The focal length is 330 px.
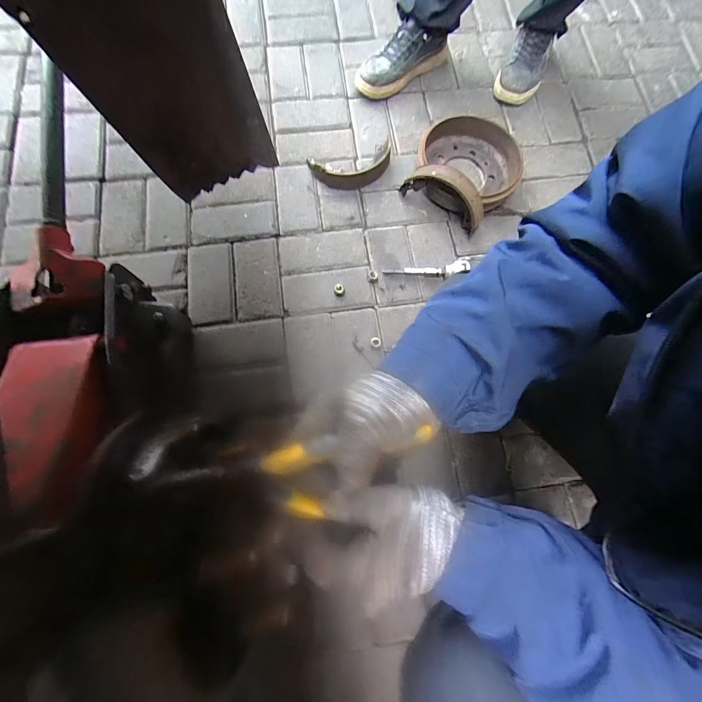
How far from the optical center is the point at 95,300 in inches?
22.53

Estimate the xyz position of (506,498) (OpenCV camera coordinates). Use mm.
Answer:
(293, 278, 625)

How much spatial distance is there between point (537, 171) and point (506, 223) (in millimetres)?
212

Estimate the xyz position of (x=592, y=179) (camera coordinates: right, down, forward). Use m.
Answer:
(0.182, -0.129, 0.250)

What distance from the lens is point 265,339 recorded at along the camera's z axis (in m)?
0.682

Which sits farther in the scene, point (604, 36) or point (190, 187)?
point (604, 36)

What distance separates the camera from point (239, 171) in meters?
0.510

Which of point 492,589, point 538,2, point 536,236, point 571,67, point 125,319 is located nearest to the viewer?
point 492,589

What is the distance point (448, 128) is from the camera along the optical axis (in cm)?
82.0

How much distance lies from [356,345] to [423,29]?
2.703ft

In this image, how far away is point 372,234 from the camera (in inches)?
30.83

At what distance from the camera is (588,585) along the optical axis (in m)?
0.198

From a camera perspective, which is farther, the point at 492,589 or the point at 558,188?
the point at 558,188

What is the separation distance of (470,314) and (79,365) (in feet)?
1.856

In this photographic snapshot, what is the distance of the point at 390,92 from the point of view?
905mm

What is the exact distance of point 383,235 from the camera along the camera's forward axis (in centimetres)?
78.3

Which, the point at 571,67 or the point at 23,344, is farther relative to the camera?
the point at 571,67

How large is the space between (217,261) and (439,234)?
51.7 centimetres

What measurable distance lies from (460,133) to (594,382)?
30.66 inches

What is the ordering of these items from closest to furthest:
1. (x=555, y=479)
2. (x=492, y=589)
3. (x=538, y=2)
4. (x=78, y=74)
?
(x=492, y=589)
(x=78, y=74)
(x=555, y=479)
(x=538, y=2)

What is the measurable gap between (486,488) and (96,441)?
0.660 m

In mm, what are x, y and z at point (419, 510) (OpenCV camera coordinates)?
(46, 106, 220)

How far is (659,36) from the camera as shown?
1.074 metres
